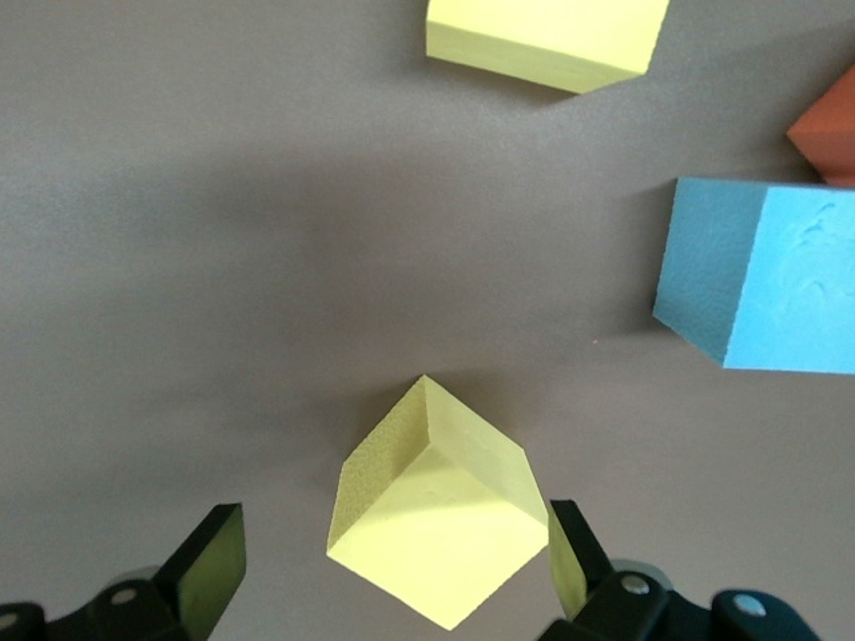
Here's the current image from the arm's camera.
Q: ok so the light blue block @ (758, 266) and the yellow block @ (441, 513), which one is further away from the camera in this shot
(A) the light blue block
(B) the yellow block
A: (B) the yellow block
